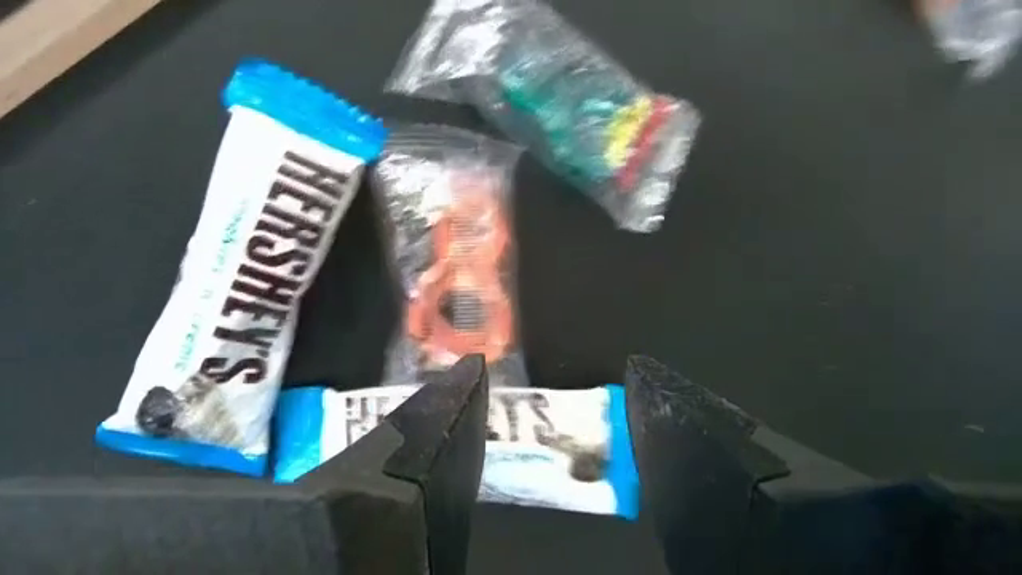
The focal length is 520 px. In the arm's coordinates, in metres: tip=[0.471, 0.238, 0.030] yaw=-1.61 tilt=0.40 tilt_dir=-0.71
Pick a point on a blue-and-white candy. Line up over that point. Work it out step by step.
Blue-and-white candy: pixel (569, 456)
Going straight down, the gripper lands at: (523, 358)
Gap right in the picture ≈ 0.009 m
Gap up in the picture ≈ -0.023 m
Picture right, in the arm's axes = (cos(yaw), sin(yaw)) = (cos(-1.61), sin(-1.61)) = (-0.039, -0.999)
Picture up, in the arm's axes = (-sin(yaw), cos(yaw)) = (0.999, -0.039)
Move = gap right · picture right + gap up · picture up = 0.009 · (-0.039, -0.999) + (-0.023) · (0.999, -0.039) = (-0.023, -0.008) m
New position = tip + move = (0.471, 0.238) + (-0.023, -0.008) = (0.448, 0.230) m
Length of the move = √((-0.023)² + (-0.008)²) = 0.024 m
Already lined up (within 0.02 m)? 0.024 ≥ 0.02, so no
